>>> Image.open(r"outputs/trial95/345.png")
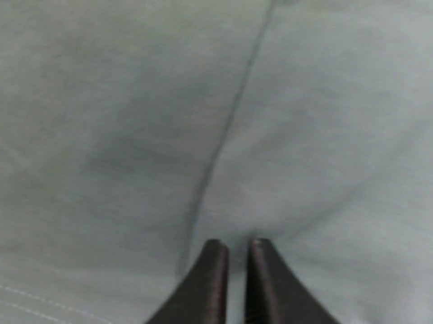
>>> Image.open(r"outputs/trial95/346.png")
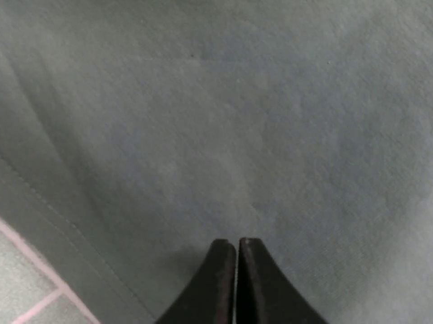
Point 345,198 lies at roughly 148 millimetres from the camera.
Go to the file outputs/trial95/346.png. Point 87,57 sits 126 millimetres from the camera.
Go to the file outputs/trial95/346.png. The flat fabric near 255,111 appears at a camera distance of 136 millimetres.
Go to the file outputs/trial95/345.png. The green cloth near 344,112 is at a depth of 112 millimetres.
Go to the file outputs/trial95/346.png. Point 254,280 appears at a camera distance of 90 millimetres.
